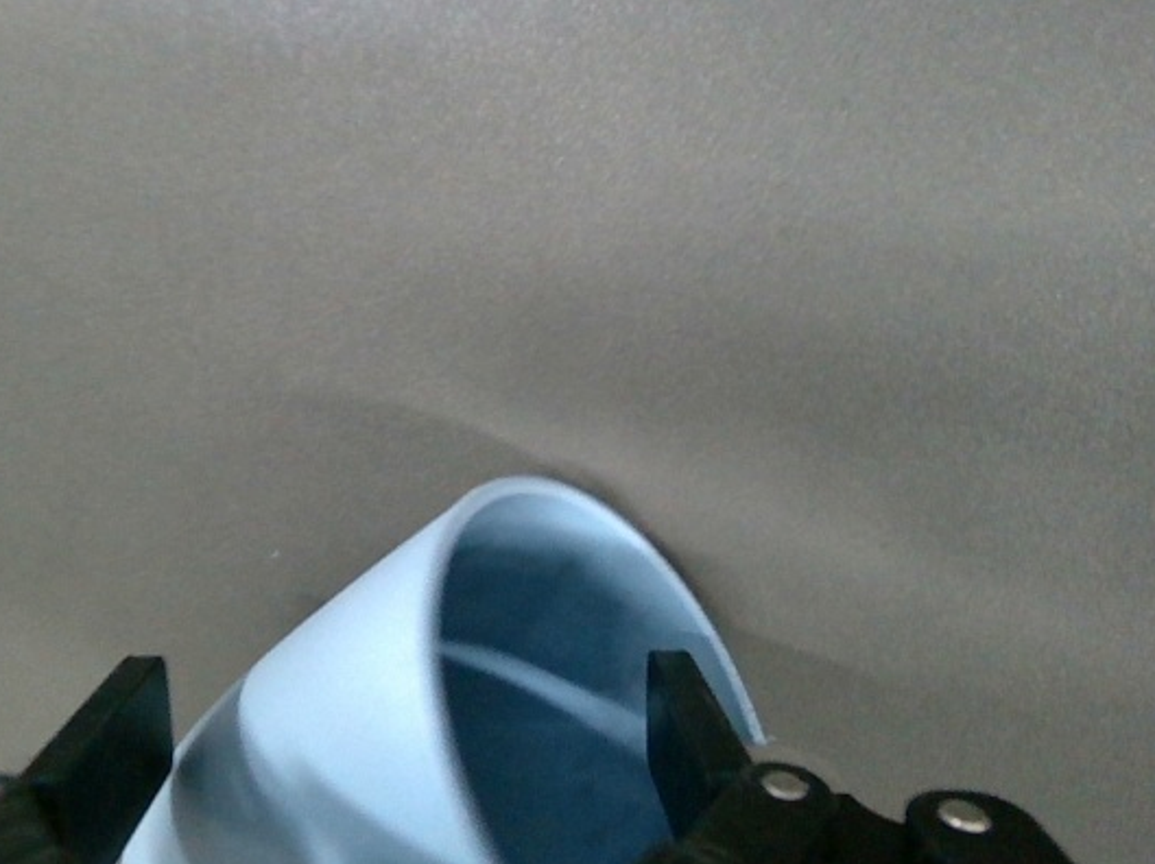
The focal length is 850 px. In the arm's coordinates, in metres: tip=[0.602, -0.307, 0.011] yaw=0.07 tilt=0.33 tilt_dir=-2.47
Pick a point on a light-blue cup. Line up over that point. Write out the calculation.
Light-blue cup: pixel (350, 732)
Going straight down, the gripper lands at: (428, 679)
Error right in the image ≈ 0.007 m (measured parallel to the ground, though from here the point appears left of the landing spot)
Error up in the image ≈ 0.028 m (measured parallel to the ground, though from here the point appears below the landing spot)
Image right, in the arm's axes = (cos(yaw), sin(yaw)) = (cos(0.07), sin(0.07)) = (0.998, 0.070)
Image up, in the arm's axes = (-sin(yaw), cos(yaw)) = (-0.070, 0.998)
Move = error right × image right + error up × image up = 0.007 × (0.998, 0.070) + 0.028 × (-0.070, 0.998) = (0.005, 0.028) m
Goal = tip + move = (0.602, -0.307) + (0.005, 0.028) = (0.607, -0.279) m
Distance to move = √(0.005² + 0.028²) = 0.028 m
Lined up before the move (within 0.02 m)? 0.028 ≥ 0.02, so no
